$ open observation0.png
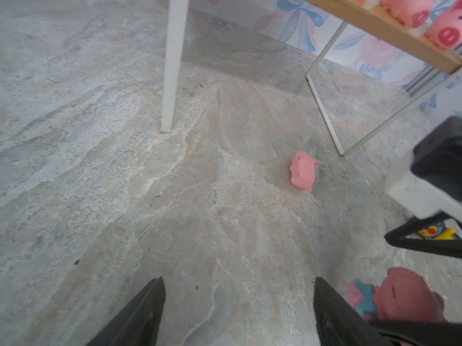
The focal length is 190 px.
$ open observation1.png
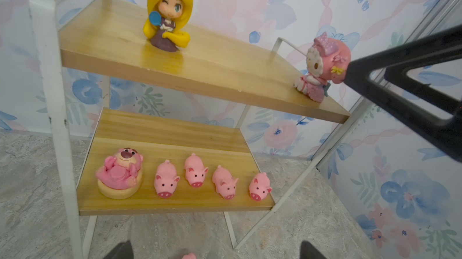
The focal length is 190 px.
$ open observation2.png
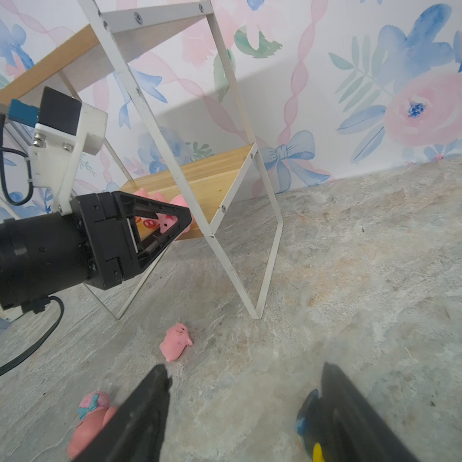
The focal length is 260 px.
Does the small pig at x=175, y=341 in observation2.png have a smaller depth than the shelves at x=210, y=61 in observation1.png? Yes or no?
No
